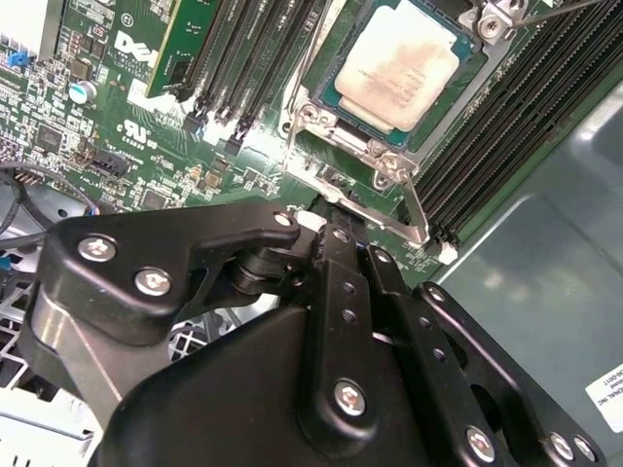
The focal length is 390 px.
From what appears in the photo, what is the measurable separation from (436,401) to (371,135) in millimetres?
137

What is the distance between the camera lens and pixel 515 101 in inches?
6.95

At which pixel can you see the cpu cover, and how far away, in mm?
[340, 136], 185 mm

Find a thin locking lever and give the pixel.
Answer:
(416, 210)

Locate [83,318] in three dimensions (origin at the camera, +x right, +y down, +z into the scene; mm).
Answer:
(-39, 15, 66)

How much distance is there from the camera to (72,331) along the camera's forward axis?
6.5 cm

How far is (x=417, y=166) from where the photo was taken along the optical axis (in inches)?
7.64

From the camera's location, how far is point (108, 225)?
0.250ft

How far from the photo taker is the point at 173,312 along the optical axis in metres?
0.068

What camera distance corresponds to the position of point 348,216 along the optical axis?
0.151 meters

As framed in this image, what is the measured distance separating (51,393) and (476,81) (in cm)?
25.5

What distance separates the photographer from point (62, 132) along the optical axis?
19.2cm

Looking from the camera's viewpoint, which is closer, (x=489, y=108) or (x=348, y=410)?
(x=348, y=410)

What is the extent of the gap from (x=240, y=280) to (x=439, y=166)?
13.0 cm

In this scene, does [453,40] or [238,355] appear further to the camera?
[453,40]

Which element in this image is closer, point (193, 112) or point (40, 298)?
point (40, 298)

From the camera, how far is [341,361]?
69 millimetres

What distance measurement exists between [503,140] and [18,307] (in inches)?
10.84

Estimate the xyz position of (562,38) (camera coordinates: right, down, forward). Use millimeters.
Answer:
(108, -82, 163)
